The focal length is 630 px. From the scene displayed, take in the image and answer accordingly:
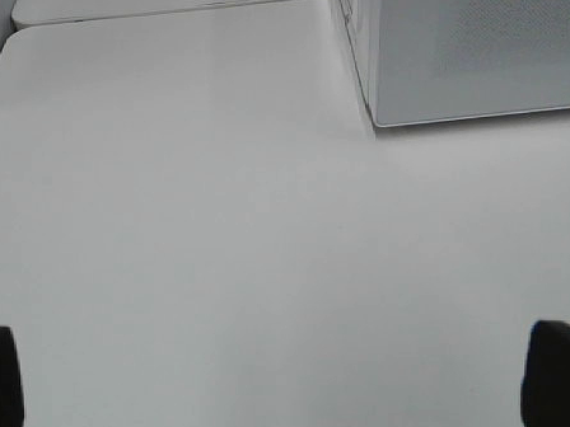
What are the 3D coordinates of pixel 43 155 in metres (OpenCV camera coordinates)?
(-0.212, -0.051, 0.551)

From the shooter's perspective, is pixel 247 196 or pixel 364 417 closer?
pixel 364 417

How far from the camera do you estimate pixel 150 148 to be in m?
0.548

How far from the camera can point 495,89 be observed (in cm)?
50.8

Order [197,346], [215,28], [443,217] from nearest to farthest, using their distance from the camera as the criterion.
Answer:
[197,346] < [443,217] < [215,28]

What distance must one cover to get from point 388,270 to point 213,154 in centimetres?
18.7

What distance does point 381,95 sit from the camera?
19.82 inches

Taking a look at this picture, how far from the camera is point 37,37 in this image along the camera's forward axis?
2.236ft

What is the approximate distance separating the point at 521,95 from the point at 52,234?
1.276ft

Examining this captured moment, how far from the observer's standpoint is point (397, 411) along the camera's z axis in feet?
1.235

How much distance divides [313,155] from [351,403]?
0.220m

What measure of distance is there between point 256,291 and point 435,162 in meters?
0.187

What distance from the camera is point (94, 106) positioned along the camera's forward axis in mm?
594

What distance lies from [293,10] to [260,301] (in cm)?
37.7

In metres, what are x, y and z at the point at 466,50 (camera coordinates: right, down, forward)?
(0.137, -0.124, 0.478)

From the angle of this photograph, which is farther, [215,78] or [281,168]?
[215,78]

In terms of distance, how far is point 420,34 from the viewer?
463mm

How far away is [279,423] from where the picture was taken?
1.232 ft

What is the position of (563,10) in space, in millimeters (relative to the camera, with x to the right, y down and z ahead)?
(200, -146, 458)

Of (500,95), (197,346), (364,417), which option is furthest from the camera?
(500,95)

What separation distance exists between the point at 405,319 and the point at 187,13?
44.5 cm

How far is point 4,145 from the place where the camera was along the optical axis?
56.4 centimetres
